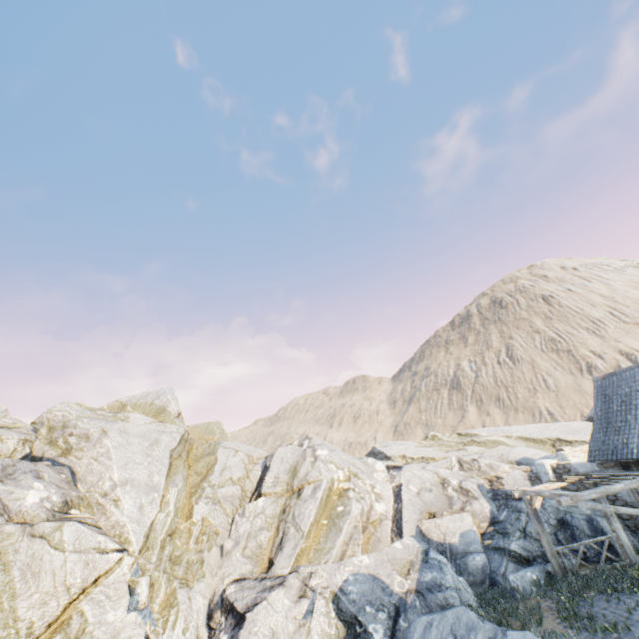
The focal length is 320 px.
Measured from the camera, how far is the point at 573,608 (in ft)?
32.2

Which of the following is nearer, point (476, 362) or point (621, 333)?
point (621, 333)

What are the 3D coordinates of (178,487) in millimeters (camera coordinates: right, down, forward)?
(-6850, 8158, 15492)

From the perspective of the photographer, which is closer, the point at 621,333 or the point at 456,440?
the point at 456,440

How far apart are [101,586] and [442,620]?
11.3 metres

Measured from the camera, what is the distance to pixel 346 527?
44.7 ft

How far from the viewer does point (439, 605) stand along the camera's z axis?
1037 centimetres

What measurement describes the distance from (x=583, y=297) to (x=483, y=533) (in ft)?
268

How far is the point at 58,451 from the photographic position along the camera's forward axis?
50.1ft

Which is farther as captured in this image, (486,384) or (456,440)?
(486,384)

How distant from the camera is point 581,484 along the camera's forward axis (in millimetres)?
12648

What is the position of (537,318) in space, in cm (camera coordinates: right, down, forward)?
(5232, -36, 7662)

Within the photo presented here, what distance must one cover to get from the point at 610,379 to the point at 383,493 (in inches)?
449

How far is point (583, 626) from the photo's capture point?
8938 millimetres

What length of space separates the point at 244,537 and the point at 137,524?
4.44 m

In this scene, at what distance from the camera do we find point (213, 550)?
13.9 metres

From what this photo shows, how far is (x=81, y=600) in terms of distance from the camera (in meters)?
10.6

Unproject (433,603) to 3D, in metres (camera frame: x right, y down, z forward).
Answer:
(3.73, 9.28, 10.44)

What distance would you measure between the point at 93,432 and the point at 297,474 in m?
10.4

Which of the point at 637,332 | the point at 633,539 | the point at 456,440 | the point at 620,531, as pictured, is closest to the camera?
the point at 620,531

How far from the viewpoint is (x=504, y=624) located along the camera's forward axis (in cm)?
946

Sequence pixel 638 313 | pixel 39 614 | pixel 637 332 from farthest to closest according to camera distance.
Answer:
pixel 638 313
pixel 637 332
pixel 39 614

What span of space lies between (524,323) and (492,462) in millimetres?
69950
